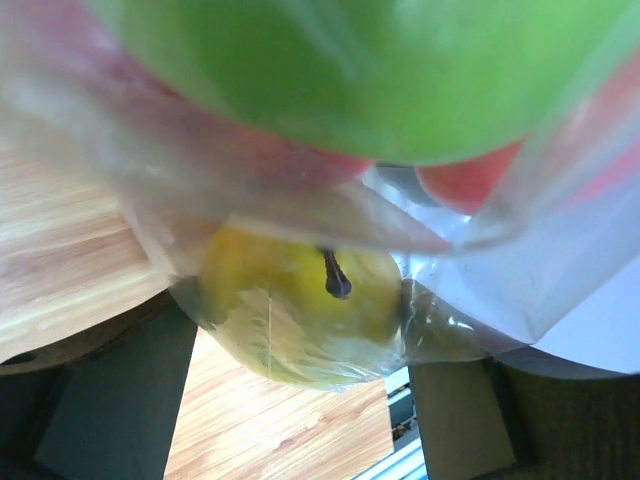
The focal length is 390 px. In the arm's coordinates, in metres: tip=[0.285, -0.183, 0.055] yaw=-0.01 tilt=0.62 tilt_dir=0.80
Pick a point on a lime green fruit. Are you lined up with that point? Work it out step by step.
Lime green fruit: at (416, 82)
Where the gripper would land if lowered straight down: (300, 288)
Offset right in the picture ~ 0.059 m
Offset up in the picture ~ 0.072 m
Picture right, in the arm's axes = (cos(yaw), sin(yaw)) = (cos(-0.01), sin(-0.01)) = (1.000, -0.010)
Picture up, in the arm's axes = (-sin(yaw), cos(yaw)) = (0.010, 1.000)
Move = offset right * picture right + offset up * picture up = 0.059 * (1.000, -0.010) + 0.072 * (0.010, 1.000) = (0.060, 0.071) m
Goal = tip + move = (0.285, -0.183) + (0.060, 0.071) = (0.345, -0.112) m
Length of the move = sqrt(0.060**2 + 0.071**2) = 0.093 m
Lined up (within 0.02 m)? 0.093 >= 0.02, so no
